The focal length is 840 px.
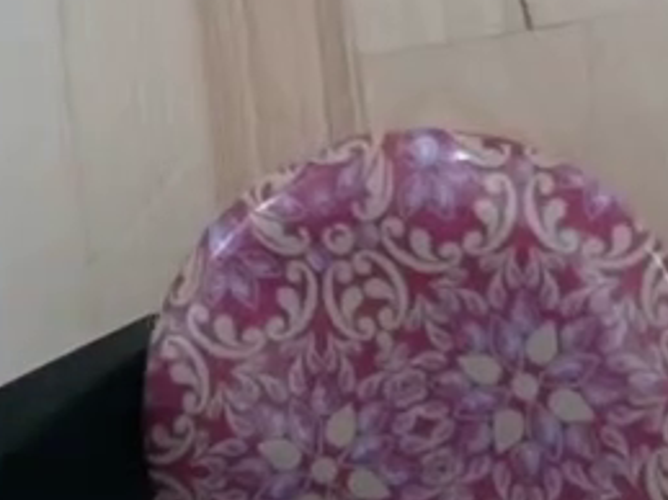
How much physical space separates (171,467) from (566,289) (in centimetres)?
4.4

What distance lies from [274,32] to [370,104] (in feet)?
0.061

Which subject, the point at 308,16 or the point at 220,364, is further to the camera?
the point at 308,16

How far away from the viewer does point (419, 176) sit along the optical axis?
0.082 metres

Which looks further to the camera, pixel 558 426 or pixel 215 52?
pixel 215 52

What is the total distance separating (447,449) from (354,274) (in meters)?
0.020

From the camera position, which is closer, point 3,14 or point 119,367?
point 119,367

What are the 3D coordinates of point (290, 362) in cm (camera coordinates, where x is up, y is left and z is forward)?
(-1.1, 0.4, 8.5)

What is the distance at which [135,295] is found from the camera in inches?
5.22

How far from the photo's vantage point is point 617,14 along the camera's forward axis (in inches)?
4.60

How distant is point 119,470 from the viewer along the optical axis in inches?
3.62

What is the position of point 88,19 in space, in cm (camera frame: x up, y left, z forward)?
(3.6, 3.8, 13.3)

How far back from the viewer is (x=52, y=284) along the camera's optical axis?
0.444 ft

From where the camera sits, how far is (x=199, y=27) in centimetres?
13.0

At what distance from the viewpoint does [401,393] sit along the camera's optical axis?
0.084m

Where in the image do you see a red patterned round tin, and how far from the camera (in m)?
(437,395), 0.083 m

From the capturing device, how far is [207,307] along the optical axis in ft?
0.285
